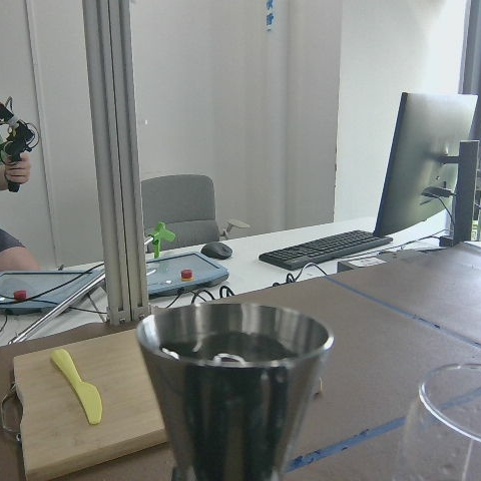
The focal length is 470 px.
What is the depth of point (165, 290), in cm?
109.8
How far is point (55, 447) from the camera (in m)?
0.450
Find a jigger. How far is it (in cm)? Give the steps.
Pixel: (226, 406)
Opposite edges: (155, 392), (312, 392)
Size in the image = 312 − 155 = 157 px
Physical size ≈ 6.4 cm
Depth = focal length × physical size / size in the image = 470 × 6.4 / 157 = 19.2 cm
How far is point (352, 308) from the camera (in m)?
0.771
